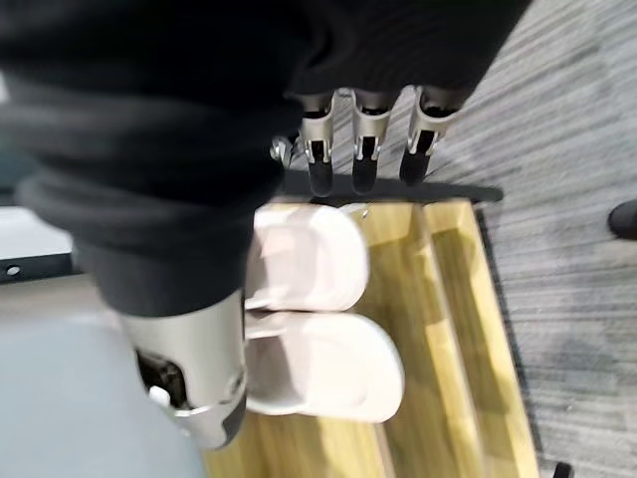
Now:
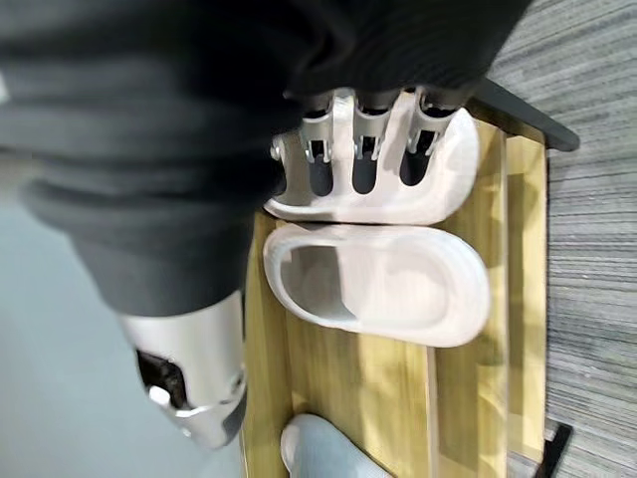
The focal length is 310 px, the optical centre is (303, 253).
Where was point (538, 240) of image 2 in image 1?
[486, 284]
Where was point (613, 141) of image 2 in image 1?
[531, 188]
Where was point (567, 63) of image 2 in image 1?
[477, 128]
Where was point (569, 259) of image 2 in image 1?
[522, 296]
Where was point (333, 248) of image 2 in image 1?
[277, 337]
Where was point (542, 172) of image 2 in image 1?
[473, 224]
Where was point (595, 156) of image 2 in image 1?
[520, 203]
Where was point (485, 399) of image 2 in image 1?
[462, 455]
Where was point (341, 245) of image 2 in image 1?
[282, 333]
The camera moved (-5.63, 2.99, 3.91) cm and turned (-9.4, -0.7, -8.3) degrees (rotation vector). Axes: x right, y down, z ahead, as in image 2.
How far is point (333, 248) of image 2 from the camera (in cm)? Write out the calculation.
In image 1: (277, 337)
Lens distortion: small
With the camera's turn undone = (277, 337) rotated by (9.4, 0.7, 8.3) degrees = (274, 280)
Parallax in x = 274 - 333 = -59 px
Pixels from centre = 274 - 303 = -29 px
Depth = (focal length * move right - pixels from centre * move ahead) / parallax = (310 * (-5.63) - (-29) * 3.91) / (-59) = (-1745.3 - (-113.39)) / (-59) = -1631.91 / (-59) = 27.7 cm
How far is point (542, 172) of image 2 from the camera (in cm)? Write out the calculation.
In image 1: (473, 224)
Lens distortion: small
With the camera's turn undone = (473, 224) rotated by (9.4, 0.7, 8.3) degrees = (488, 198)
Parallax in x = 488 - 542 = -54 px
Pixels from centre = 488 - 303 = 185 px
Depth = (focal length * move right - pixels from centre * move ahead) / parallax = (310 * (-5.63) - 185 * 3.91) / (-54) = (-1745.3 - 723.35) / (-54) = -2468.65 / (-54) = 45.7 cm
